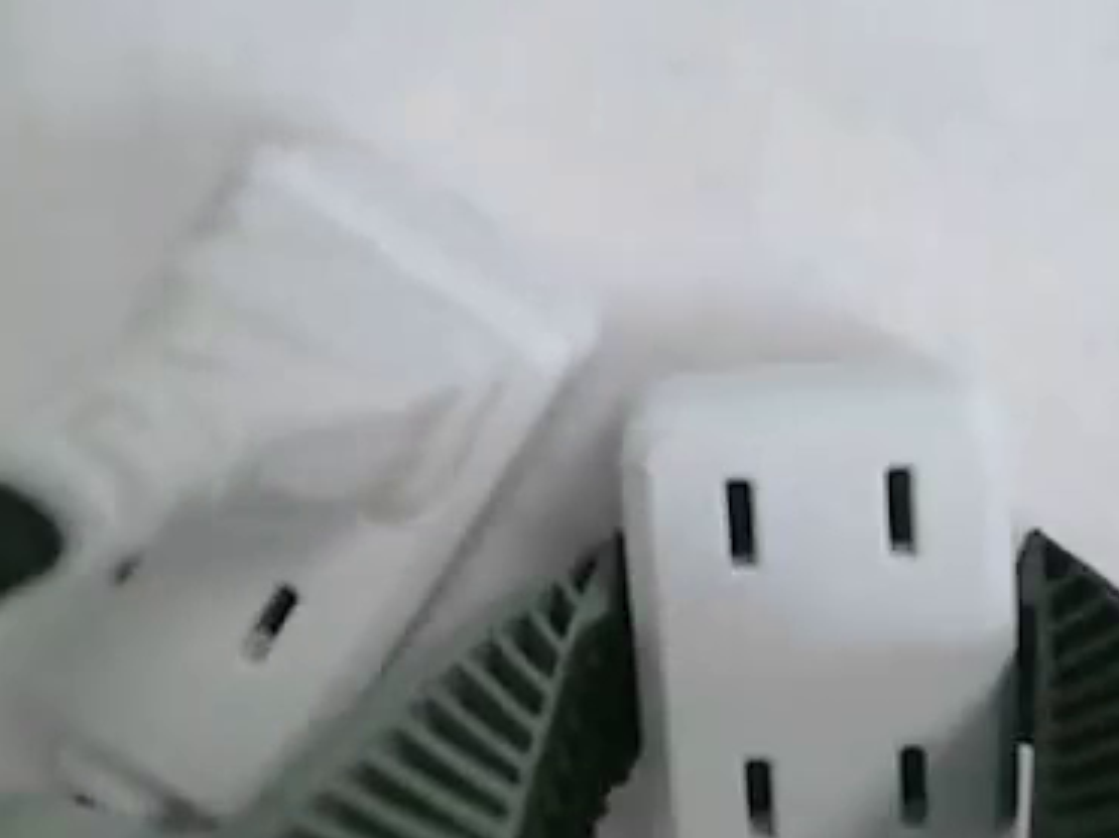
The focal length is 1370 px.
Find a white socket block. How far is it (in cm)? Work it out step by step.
Location: (815, 512)
Opposite edges: (646, 717), (1004, 686)
Span in pixels = sqrt((1004 - 646)**2 + (717 - 686)**2) = 359 px
True span ~ 2.8 cm
Distance from the camera = focal length * true span / span in pixels = 1370 * 2.8 / 359 = 10.7 cm
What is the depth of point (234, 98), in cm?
11.9
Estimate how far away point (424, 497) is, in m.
0.12
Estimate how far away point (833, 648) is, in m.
0.10
